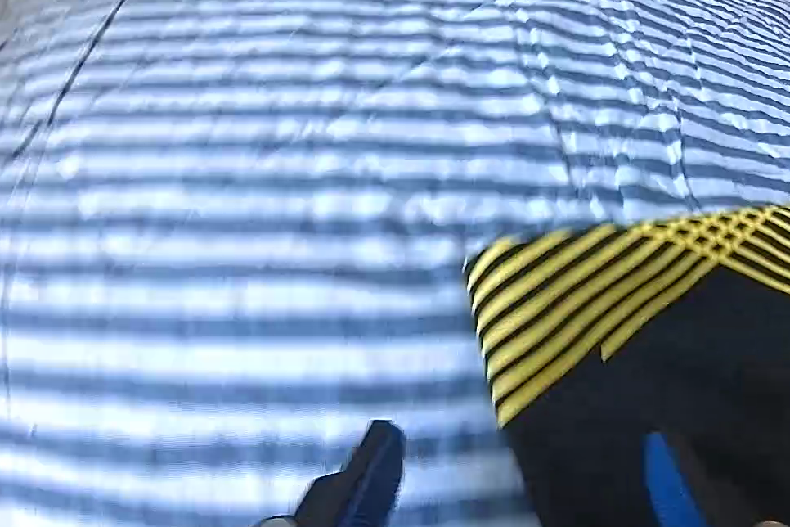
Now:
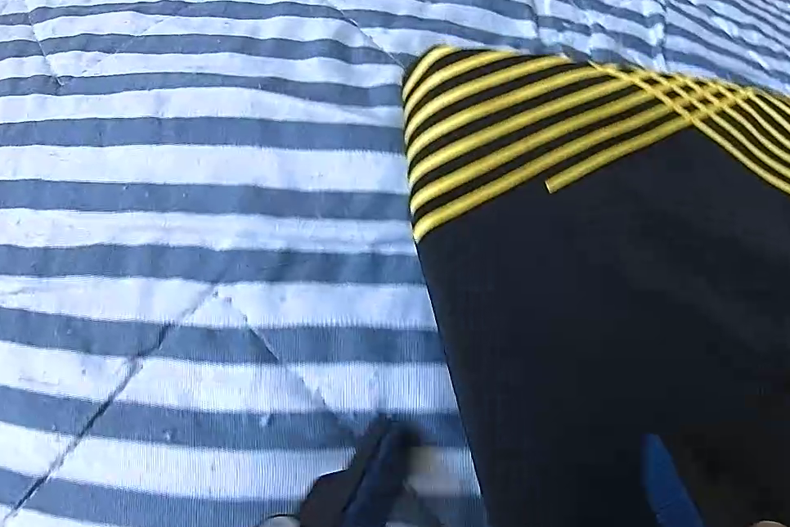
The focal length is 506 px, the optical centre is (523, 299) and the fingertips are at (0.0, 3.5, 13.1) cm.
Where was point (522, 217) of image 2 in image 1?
[584, 387]
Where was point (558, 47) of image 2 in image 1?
[591, 189]
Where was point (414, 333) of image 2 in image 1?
[506, 499]
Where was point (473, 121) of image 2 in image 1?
[534, 310]
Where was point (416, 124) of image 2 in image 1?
[486, 319]
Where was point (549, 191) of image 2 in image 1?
[603, 360]
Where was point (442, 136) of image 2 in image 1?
[511, 330]
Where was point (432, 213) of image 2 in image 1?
[511, 400]
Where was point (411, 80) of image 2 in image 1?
[474, 272]
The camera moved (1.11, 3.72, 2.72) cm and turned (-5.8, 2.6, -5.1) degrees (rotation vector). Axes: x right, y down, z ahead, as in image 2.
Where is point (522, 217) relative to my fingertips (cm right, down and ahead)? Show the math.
Match in image 1: (584, 387)
Lens distortion: small
Without the rotation = (584, 387) rotated by (5.8, -2.6, 5.1) degrees = (555, 339)
Parallax in y = 339 − 217 = 122 px
Pixels from centre = 339 − 299 = 40 px
Depth = (focal length × move down − pixels from centre × move ahead) / parallax = (506 × 3.72 − 40 × 2.72) / 122 = (1882.32 − 108.8) / 122 = 1773.52 / 122 = 14.5 cm
Right of the camera = (x − centre x) × depth / focal length = (522 − 523) × 14.5 / 506 = 0.0 cm
Down from the camera = (y − centre y) × depth / focal length = (217 − 299) × 14.5 / 506 = -2.3 cm
Offset = (right, down, depth) − fingertips = (0.0, -2.3, 14.5) − (0.0, 3.5, 13.1) = (0.0, -5.8, 1.4) cm
Between the fingers? no
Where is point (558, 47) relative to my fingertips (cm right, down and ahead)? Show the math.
Match in image 1: (591, 189)
Lens distortion: too large to triangulate
Depth ≈ 19.6 cm
Right of the camera ≈ 1.5 cm
Down from the camera ≈ -10.8 cm
Offset = (right, down, depth) − fingertips = (1.5, -10.8, 19.6) − (0.0, 3.5, 13.1) = (1.5, -14.3, 6.5) cm
Between the fingers? no
